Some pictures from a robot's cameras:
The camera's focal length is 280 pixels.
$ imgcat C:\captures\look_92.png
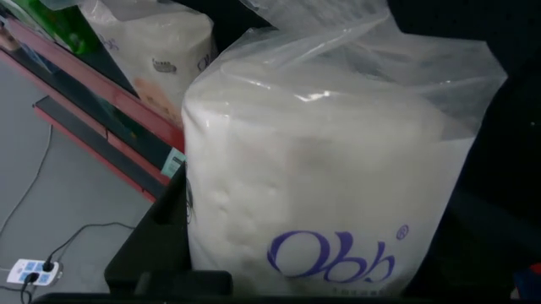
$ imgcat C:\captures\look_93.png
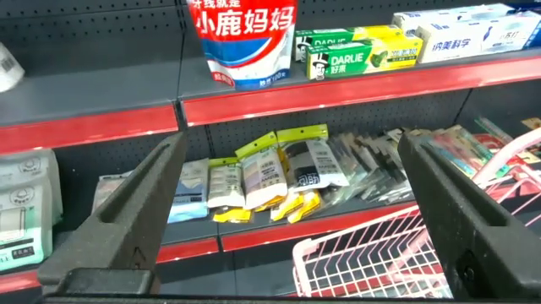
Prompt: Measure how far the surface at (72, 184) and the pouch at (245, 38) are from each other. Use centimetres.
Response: 77.8 centimeters

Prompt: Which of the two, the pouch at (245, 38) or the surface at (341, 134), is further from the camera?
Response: The surface at (341, 134)

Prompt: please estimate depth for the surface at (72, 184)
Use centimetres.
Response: 85.2 centimeters

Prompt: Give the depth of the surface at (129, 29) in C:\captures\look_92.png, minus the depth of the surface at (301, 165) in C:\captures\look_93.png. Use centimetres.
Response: -48.9 centimeters

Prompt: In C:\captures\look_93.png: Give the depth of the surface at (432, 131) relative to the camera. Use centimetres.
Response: 105.1 centimeters

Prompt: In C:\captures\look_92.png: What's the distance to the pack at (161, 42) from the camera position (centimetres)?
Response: 27.8 centimeters

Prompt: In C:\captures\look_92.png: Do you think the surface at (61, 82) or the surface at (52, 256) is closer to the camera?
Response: The surface at (61, 82)

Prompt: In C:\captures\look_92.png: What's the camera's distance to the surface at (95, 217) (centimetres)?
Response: 132.9 centimeters

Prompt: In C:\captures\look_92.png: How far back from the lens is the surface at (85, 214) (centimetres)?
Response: 132.9 centimeters

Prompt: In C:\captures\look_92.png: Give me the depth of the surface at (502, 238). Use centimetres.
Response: 32.2 centimeters

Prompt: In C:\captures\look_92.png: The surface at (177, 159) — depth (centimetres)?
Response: 80.6 centimeters

